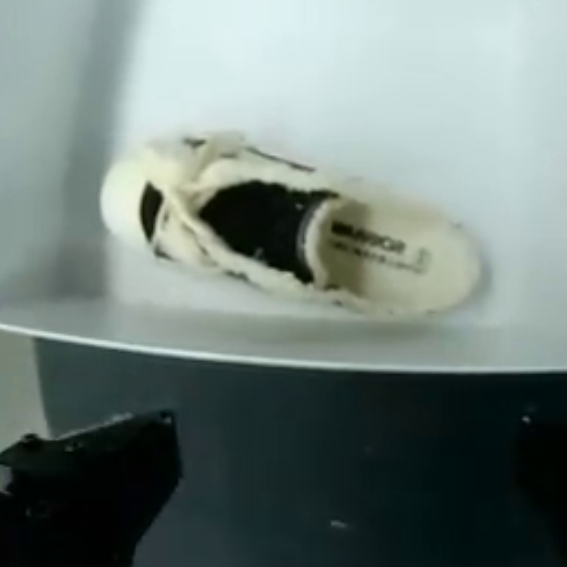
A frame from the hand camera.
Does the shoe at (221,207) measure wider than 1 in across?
Yes.
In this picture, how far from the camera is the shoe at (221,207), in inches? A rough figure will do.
11 in.
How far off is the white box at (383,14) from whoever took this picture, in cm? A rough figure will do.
34 cm.
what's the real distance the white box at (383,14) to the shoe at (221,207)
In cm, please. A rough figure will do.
20 cm.
